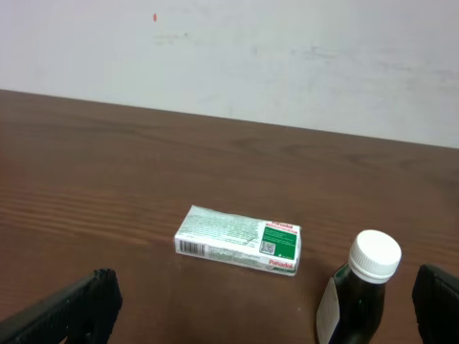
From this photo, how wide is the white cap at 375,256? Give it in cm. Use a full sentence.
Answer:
The width across the white cap at 375,256 works out to 2.9cm.
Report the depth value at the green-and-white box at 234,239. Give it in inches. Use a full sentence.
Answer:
Seen from the camera, the green-and-white box at 234,239 lies at a depth of 12.0in.
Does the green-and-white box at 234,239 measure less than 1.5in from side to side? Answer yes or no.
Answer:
No.
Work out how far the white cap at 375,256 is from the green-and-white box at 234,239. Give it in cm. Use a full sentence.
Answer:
The vector from the white cap at 375,256 to the green-and-white box at 234,239 has a length of 14.8cm.
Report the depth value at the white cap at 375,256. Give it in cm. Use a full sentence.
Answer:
Measured from the camera, the white cap at 375,256 is 19.3cm away.
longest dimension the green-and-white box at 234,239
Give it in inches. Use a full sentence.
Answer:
Lengthwise, the green-and-white box at 234,239 comes in at around 4.8in.
